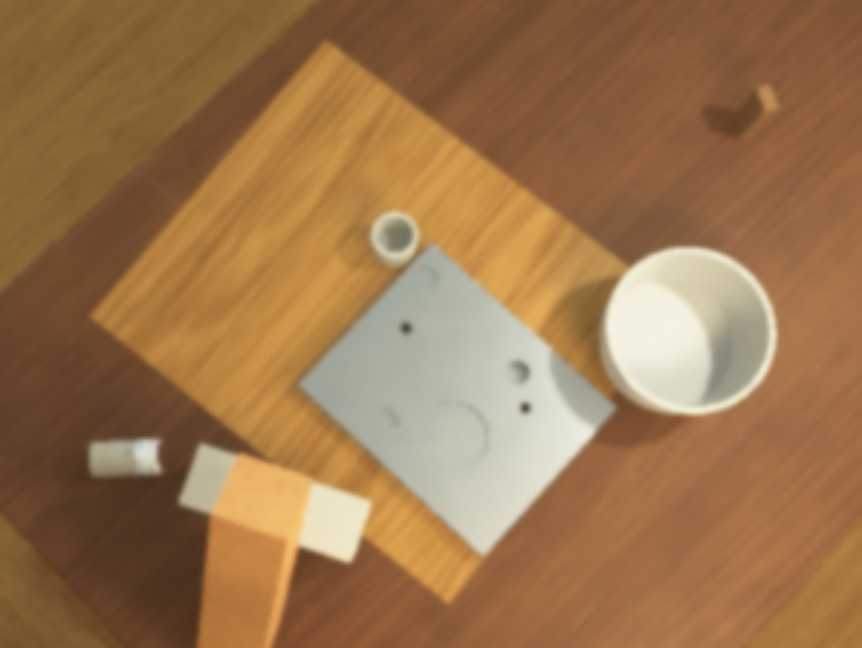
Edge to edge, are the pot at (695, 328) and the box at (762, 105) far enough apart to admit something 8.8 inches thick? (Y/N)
N.

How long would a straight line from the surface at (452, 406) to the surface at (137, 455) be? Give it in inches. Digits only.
9.4

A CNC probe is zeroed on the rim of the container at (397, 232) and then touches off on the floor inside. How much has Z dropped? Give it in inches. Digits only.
0.8

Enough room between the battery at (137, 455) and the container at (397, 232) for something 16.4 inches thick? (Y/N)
N.

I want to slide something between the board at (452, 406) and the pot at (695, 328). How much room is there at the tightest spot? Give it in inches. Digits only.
0.4

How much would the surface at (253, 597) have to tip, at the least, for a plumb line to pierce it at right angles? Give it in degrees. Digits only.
58

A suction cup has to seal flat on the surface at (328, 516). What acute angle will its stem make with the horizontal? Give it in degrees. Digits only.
90

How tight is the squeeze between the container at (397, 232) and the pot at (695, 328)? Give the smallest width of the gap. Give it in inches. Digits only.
5.9

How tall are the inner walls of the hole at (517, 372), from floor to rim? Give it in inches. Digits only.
0.4

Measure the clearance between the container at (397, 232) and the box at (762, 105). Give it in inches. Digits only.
10.7

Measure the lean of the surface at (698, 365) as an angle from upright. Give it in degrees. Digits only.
90

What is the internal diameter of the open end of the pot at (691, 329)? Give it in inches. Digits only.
4.5

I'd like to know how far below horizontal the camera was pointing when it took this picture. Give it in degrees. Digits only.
77

